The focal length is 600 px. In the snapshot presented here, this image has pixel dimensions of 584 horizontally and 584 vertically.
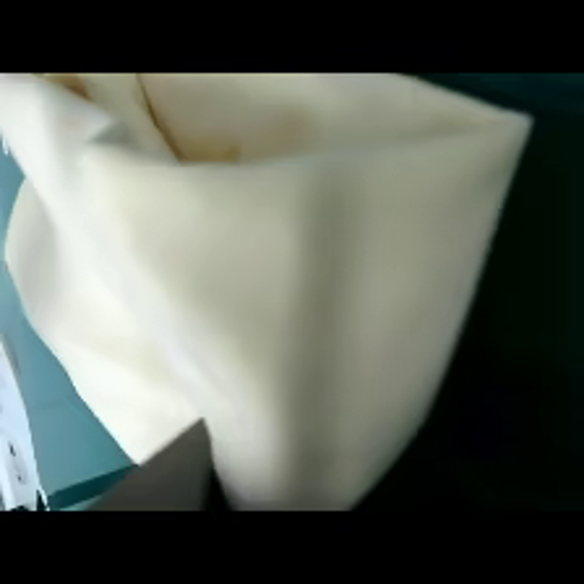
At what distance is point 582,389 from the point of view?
0.099 metres
